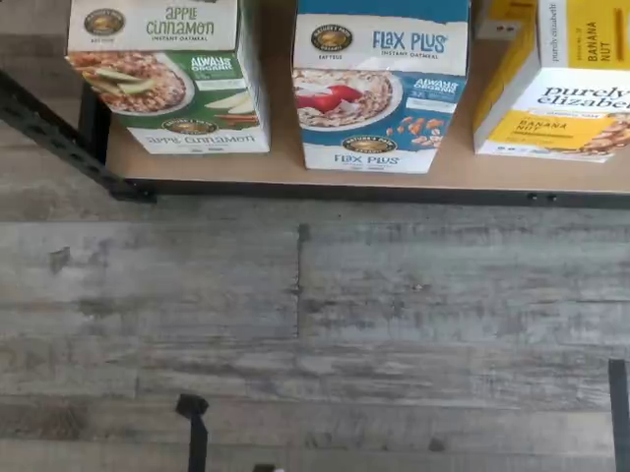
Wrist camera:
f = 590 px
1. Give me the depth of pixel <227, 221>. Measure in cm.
69 cm
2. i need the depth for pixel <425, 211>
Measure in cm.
68 cm
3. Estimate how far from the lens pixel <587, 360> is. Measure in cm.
65 cm
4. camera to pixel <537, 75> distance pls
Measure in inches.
17 in
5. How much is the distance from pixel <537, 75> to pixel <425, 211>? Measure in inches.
11 in
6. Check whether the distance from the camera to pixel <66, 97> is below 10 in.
no
